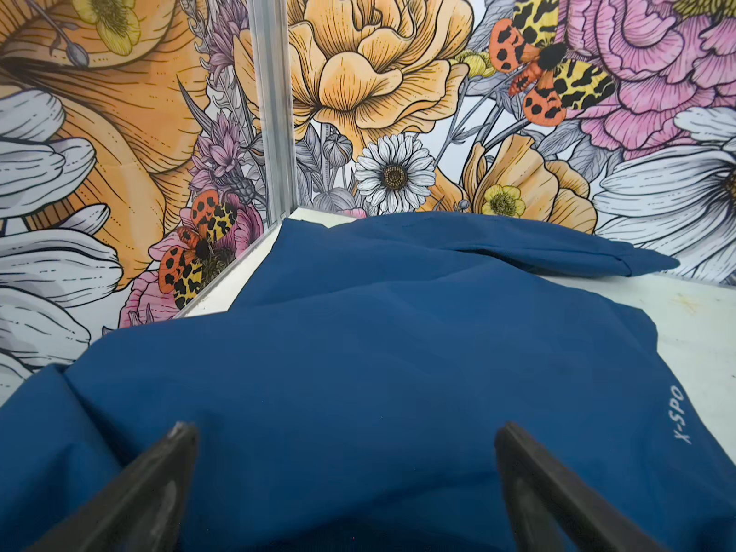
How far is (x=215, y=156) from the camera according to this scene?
38.2cm

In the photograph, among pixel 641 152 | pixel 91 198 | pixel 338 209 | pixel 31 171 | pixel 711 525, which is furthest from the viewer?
pixel 338 209

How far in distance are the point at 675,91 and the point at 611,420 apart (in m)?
0.377

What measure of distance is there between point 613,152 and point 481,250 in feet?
0.748

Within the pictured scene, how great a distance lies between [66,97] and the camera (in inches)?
8.52

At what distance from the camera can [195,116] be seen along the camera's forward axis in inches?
13.34

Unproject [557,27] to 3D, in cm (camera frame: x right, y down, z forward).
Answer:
(21.5, -26.5, 36.0)

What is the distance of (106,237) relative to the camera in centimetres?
27.0

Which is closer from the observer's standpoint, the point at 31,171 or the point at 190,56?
the point at 31,171

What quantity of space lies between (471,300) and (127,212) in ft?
1.070

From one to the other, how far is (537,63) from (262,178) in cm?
40.6

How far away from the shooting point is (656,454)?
0.189m

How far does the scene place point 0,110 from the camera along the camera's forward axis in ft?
0.604

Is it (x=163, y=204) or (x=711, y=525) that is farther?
(x=163, y=204)

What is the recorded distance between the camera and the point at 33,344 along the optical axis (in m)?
0.232

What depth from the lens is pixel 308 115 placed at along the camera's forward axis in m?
0.483

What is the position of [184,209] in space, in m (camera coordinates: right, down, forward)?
(-0.220, -0.074, 0.352)

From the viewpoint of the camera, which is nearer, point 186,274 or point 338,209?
point 186,274

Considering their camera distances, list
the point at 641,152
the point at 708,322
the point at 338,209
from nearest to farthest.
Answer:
the point at 708,322
the point at 641,152
the point at 338,209

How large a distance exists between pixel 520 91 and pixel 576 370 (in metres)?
0.335

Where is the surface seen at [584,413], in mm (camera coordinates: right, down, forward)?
(129, 77, 198)

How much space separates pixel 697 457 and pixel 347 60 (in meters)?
0.499

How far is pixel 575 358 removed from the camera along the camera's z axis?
0.757 feet
